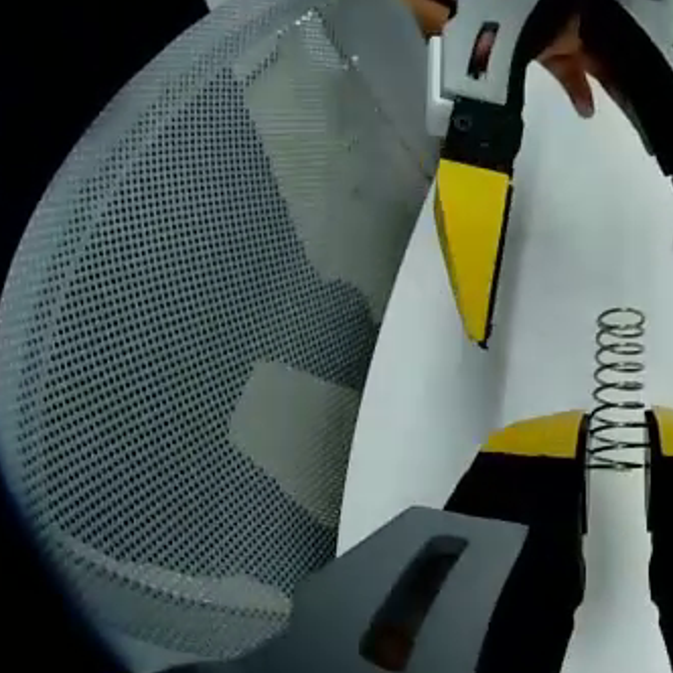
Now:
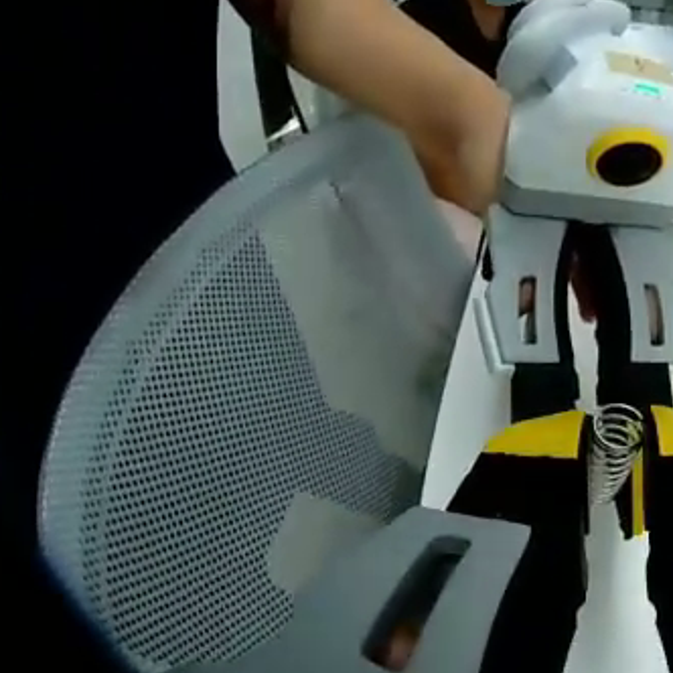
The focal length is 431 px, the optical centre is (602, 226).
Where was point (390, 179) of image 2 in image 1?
[377, 13]
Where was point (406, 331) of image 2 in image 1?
[384, 165]
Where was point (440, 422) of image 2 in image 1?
[410, 259]
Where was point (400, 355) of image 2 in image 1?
[375, 190]
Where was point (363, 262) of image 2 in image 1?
[342, 92]
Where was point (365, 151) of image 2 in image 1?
out of view
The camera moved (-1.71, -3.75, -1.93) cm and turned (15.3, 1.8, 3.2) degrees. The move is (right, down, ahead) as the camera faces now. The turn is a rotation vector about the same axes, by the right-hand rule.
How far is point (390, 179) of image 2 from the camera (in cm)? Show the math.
In image 1: (377, 13)
Lens distortion: too large to triangulate
Estimated depth ≈ 29.7 cm
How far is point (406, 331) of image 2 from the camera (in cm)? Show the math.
In image 1: (384, 165)
Lens distortion: too large to triangulate
Estimated depth ≈ 28.3 cm
